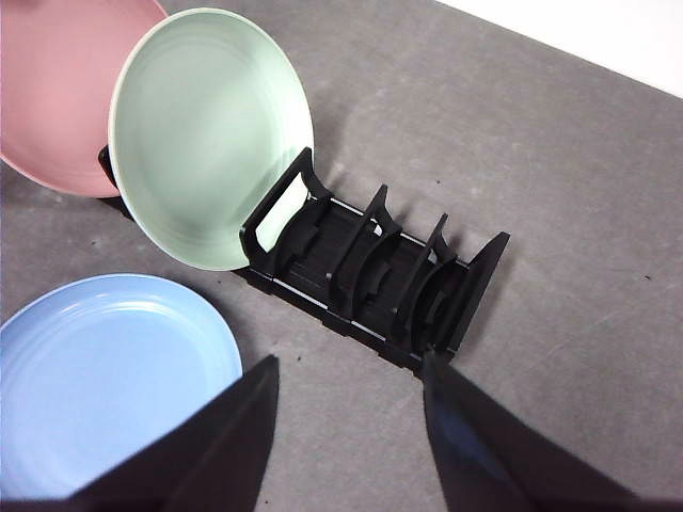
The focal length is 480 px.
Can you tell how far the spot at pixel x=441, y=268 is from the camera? 43.1 cm
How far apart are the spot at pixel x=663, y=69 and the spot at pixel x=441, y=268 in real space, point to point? 42.6 cm
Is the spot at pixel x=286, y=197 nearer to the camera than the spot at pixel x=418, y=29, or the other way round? the spot at pixel x=286, y=197
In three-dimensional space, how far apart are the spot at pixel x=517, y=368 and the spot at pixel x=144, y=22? 44.9 cm
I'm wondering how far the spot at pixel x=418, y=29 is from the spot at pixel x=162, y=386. 53.4 cm
